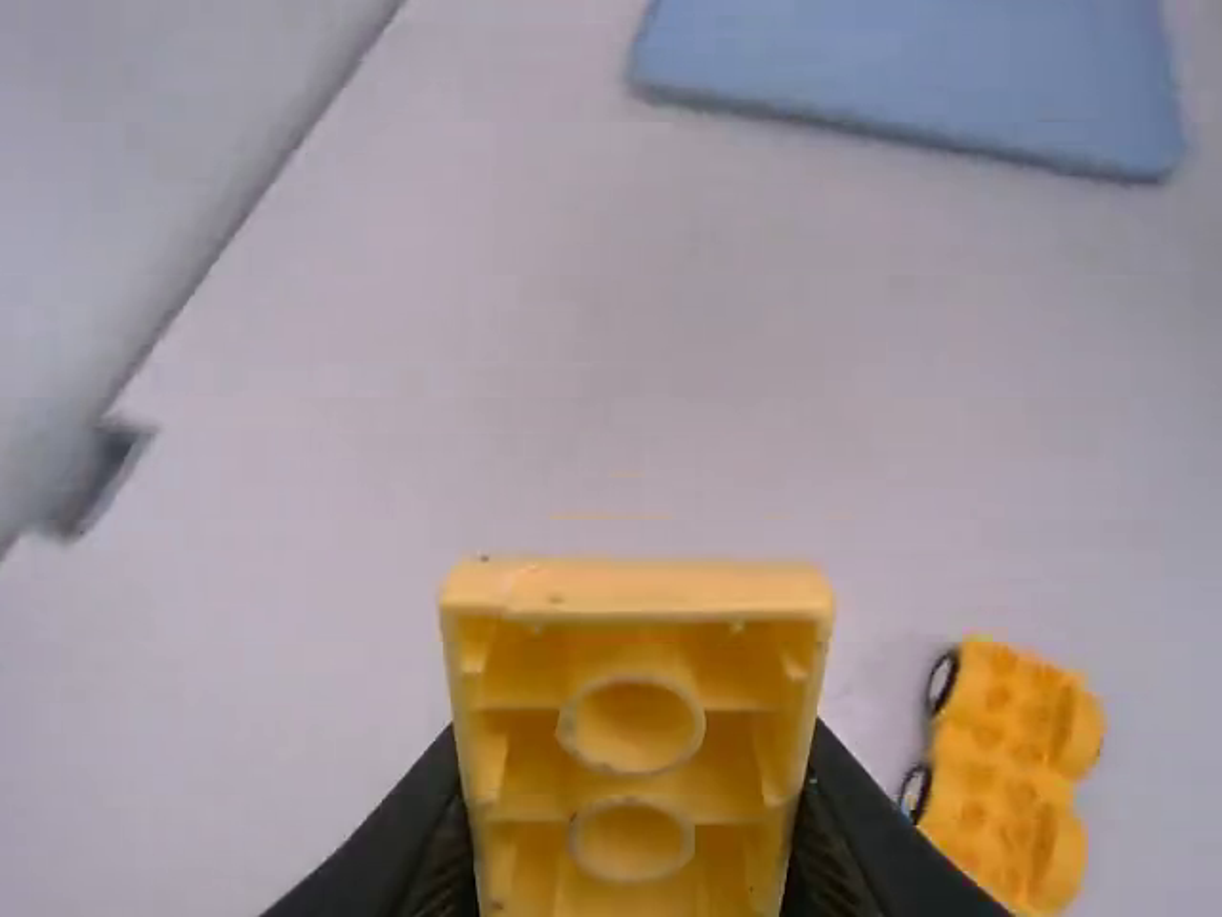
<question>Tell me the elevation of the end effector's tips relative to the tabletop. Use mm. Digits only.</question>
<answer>223</answer>
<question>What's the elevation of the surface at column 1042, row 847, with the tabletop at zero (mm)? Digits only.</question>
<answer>29</answer>
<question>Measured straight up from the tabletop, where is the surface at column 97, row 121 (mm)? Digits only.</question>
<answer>89</answer>
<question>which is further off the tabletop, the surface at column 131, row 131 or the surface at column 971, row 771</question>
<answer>surface at column 131, row 131</answer>
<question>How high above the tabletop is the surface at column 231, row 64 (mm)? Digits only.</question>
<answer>60</answer>
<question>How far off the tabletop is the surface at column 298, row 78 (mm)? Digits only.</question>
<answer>18</answer>
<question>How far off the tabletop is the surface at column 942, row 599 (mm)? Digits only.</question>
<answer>0</answer>
